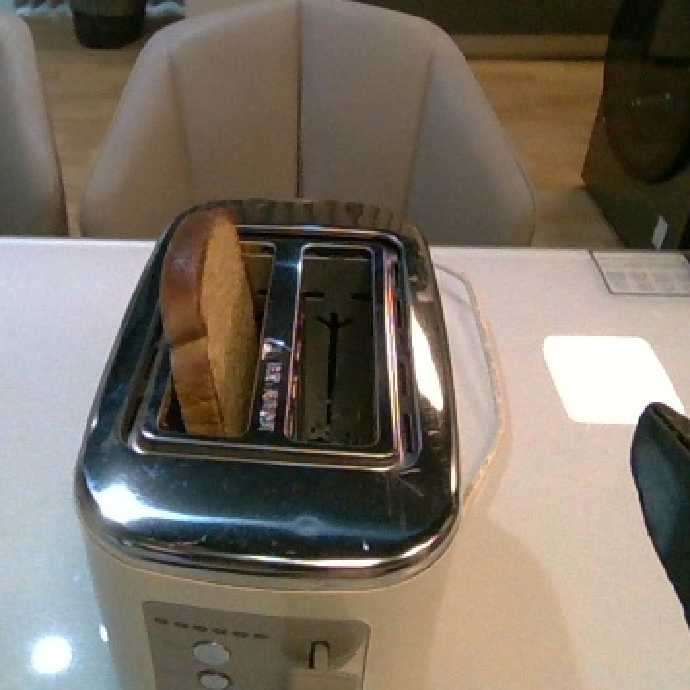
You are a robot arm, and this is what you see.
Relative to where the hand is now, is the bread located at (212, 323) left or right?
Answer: left
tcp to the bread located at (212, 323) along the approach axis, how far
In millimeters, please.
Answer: 205 mm
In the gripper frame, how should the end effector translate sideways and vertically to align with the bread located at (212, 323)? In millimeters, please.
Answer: left 25 mm / down 129 mm
